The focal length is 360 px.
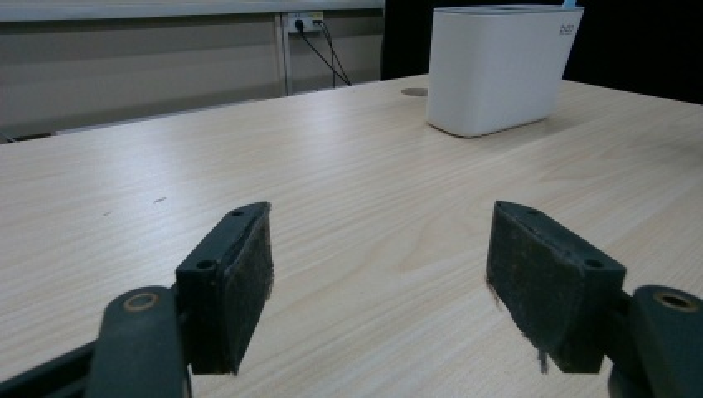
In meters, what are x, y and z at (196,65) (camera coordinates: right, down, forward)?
(-0.601, -0.518, 1.388)

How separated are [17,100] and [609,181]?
156.7 centimetres

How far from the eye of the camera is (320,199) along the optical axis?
10.02 inches

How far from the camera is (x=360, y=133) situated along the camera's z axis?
0.365m

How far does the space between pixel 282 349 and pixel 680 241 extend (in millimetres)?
240

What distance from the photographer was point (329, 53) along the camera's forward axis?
163.9cm

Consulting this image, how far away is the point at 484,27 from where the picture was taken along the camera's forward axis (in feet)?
0.972

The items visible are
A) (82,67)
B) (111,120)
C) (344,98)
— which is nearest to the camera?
(344,98)

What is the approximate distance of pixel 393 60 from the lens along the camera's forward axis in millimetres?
1446

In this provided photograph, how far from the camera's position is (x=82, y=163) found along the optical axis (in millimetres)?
305

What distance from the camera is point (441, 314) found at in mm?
167

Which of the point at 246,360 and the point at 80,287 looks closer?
the point at 246,360

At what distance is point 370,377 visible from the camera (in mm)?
140

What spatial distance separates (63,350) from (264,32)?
154.2 centimetres

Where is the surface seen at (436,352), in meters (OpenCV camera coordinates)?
(0.036, 0.064, 0.150)

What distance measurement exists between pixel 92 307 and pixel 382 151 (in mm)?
238

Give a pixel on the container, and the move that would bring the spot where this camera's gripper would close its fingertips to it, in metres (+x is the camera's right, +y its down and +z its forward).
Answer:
(501, 67), offset (0.125, -0.126, 0.207)

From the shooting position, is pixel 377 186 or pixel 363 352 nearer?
pixel 363 352
